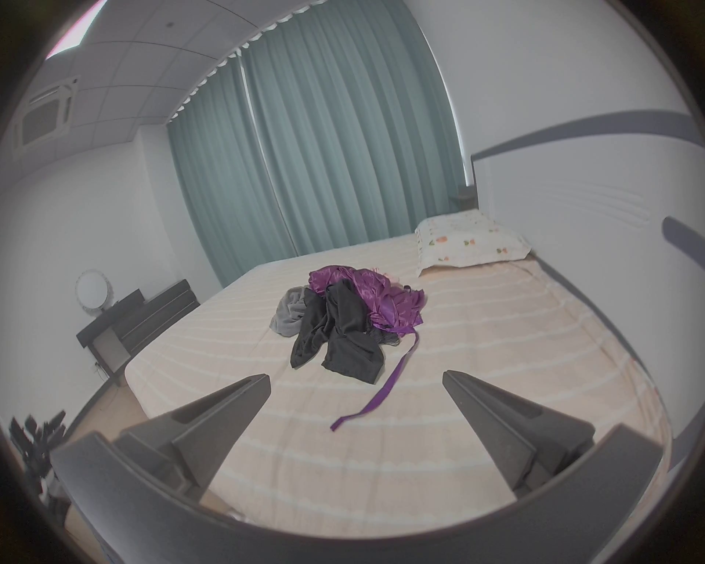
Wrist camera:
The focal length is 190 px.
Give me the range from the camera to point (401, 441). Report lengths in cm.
23.7

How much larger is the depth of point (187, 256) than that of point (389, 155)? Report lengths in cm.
81.0

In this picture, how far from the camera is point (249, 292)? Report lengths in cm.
111.9

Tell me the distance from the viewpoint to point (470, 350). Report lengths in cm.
34.9

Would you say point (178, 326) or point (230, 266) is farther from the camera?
point (230, 266)

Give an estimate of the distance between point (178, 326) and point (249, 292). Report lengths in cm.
55.3

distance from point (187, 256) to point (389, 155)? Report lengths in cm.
281.3

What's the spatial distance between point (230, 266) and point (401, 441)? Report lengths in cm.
284.4

